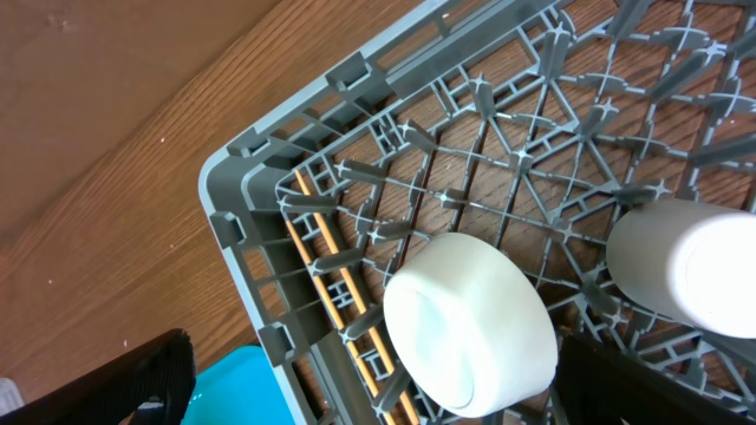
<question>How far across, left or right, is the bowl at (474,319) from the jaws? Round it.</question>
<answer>right: 2 in</answer>
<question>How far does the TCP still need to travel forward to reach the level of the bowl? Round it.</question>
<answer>4 in</answer>
